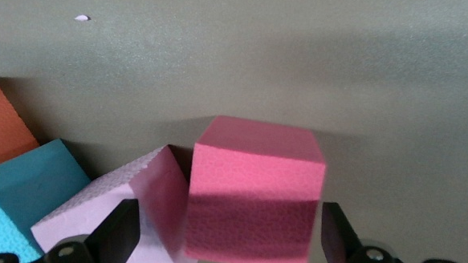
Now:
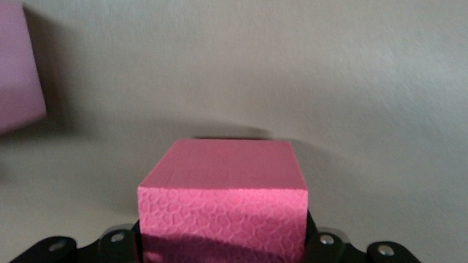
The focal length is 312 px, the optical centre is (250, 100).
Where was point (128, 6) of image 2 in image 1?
[251, 117]
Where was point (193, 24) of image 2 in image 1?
[309, 115]
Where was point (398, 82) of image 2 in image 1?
out of view
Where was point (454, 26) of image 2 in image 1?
out of view
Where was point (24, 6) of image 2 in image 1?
[169, 143]
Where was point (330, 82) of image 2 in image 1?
[442, 126]
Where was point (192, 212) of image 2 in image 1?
moved
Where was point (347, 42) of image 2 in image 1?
[448, 88]
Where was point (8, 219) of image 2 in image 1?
out of view
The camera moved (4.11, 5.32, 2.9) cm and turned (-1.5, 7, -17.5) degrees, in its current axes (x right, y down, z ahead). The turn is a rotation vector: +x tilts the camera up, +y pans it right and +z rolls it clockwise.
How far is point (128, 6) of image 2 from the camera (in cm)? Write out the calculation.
Same point in image 1: (251, 117)
Lens distortion: small
With the camera's turn undone = (251, 117) rotated by (1.5, -7, 17.5) degrees = (209, 103)
Disparity in y = 103 − 6 = 97 px
Pixels from centre = 103 − 100 = 3 px
Depth = (focal length × move down − pixels from centre × move ahead) / disparity = (312 × 5.32 − 3 × 2.9) / 97 = (1659.84 − 8.7) / 97 = 1651.14 / 97 = 17.0 cm
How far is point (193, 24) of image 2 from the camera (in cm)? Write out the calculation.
Same point in image 1: (309, 115)
Lens distortion: small
With the camera's turn undone = (309, 115) rotated by (1.5, -7, 17.5) degrees = (265, 118)
Disparity in y = 118 − 24 = 94 px
Pixels from centre = 118 − 100 = 18 px
Depth = (focal length × move down − pixels from centre × move ahead) / disparity = (312 × 5.32 − 18 × 2.9) / 94 = (1659.84 − 52.2) / 94 = 1607.64 / 94 = 17.1 cm
